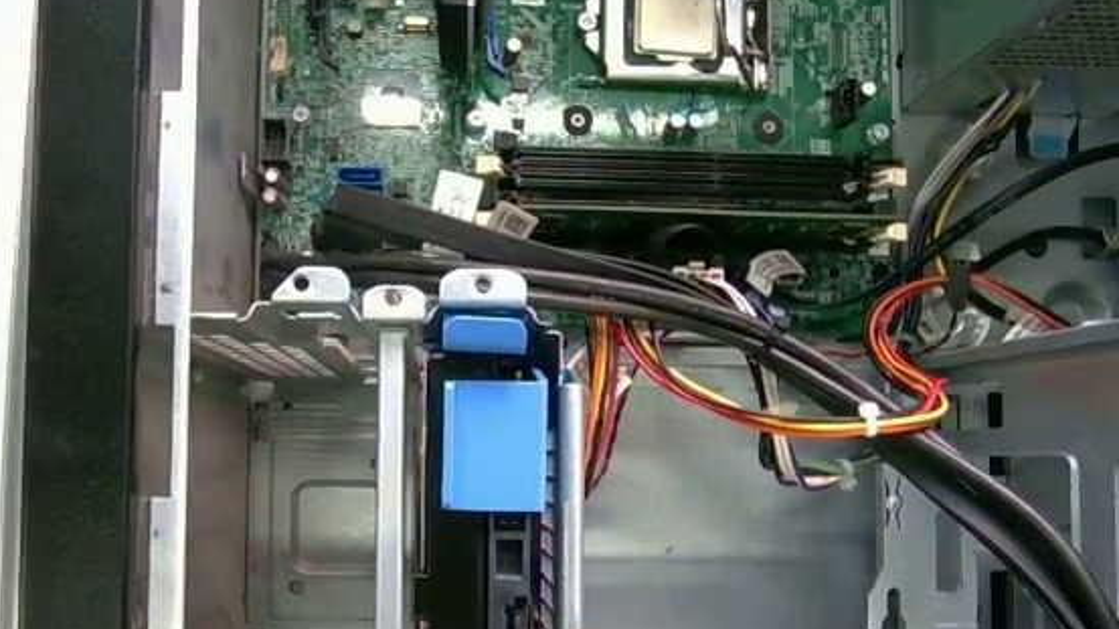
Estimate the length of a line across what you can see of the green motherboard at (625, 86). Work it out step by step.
Actual span ≈ 24.4 cm
Endpoints: (264, 86), (891, 86)
Span in the image = 891 - 264 = 627 px
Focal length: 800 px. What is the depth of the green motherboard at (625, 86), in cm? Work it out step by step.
Depth = focal length · actual span / span in the image = 800 · 24.4 / 627 = 31.1 cm
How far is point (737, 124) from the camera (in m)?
0.308
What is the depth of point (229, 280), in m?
0.261
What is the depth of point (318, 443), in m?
0.311
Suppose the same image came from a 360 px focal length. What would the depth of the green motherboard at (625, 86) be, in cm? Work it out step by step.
Depth = focal length · actual span / span in the image = 360 · 24.4 / 627 = 14.0 cm
